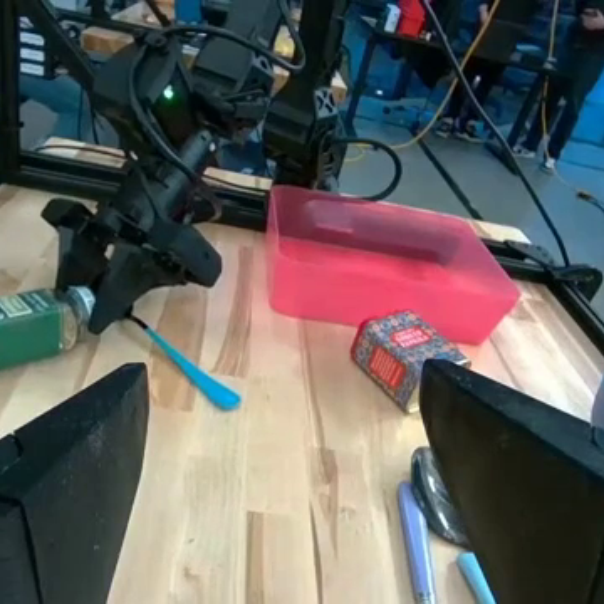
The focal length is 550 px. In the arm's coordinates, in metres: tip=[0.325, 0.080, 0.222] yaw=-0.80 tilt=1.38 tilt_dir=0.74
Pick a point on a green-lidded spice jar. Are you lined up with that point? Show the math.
Green-lidded spice jar: at (15, 329)
Going straight down, the gripper lands: below the picture
Gap right in the picture ~ -0.153 m
Gap up in the picture ~ 0.238 m
Picture right, in the arm's axes = (cos(yaw), sin(yaw)) = (cos(-0.80), sin(-0.80)) = (0.697, -0.717)
Picture up, in the arm's axes = (-sin(yaw), cos(yaw)) = (0.717, 0.697)
Move = gap right * picture right + gap up * picture up = -0.153 * (0.697, -0.717) + 0.238 * (0.717, 0.697) = (0.064, 0.276) m
New position = tip + move = (0.325, 0.080) + (0.064, 0.276) = (0.389, 0.356) m
Distance to move = sqrt(0.064**2 + 0.276**2) = 0.283 m
Lined up (within 0.02 m)? 0.283 >= 0.02, so no
